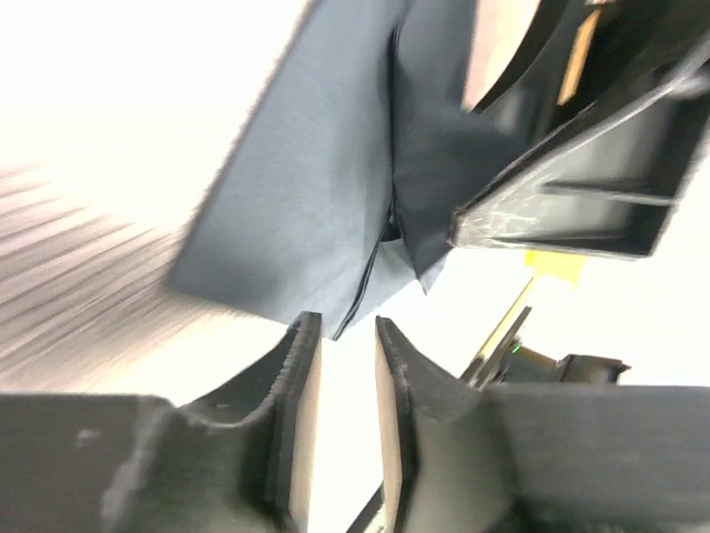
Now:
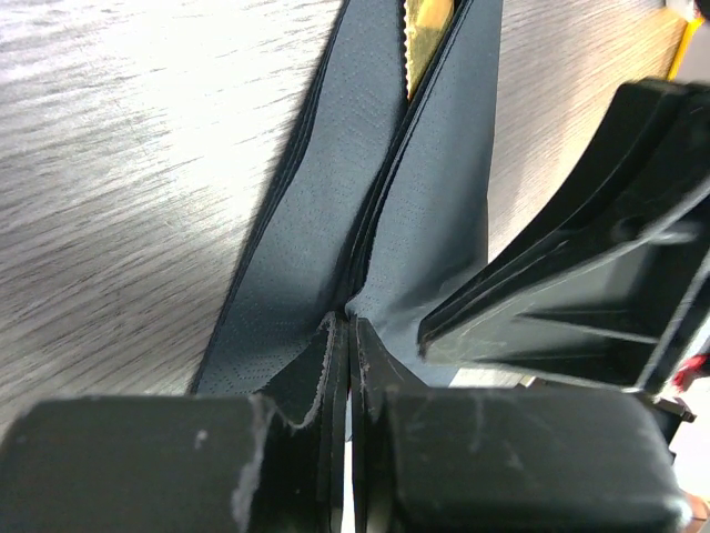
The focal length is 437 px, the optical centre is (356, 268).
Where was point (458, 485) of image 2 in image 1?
on the gripper
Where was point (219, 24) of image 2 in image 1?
out of view
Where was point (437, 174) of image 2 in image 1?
[425, 65]
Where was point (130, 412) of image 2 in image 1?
on the gripper
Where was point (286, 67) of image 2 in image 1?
out of view
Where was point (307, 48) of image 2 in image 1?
out of view
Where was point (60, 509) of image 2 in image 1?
on the gripper
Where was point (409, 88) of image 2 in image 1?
out of view
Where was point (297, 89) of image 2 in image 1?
out of view
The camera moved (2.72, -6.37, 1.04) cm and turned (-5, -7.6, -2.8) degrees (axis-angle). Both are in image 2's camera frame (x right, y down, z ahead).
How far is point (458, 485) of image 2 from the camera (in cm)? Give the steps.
Same point in image 1: it moves with the camera, so can't triangulate
Depth ≈ 3.0 cm
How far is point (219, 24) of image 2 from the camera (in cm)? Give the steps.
Same point in image 1: out of view, so can't triangulate
Depth ≈ 8.4 cm
